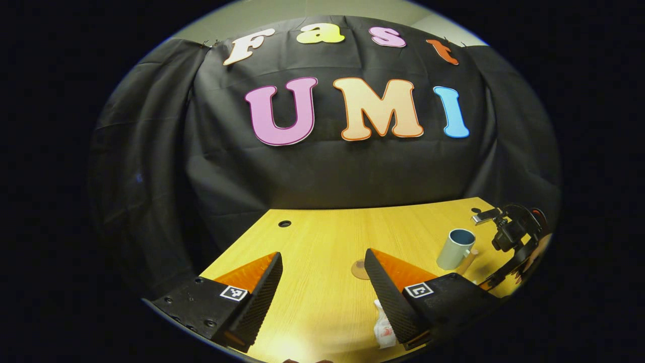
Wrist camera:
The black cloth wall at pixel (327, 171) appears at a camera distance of 0.631 m.
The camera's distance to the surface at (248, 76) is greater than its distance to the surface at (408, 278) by 0.425 m.
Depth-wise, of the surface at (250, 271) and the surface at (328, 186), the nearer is the surface at (250, 271).
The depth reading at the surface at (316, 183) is 0.650 m.
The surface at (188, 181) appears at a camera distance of 0.618 m.
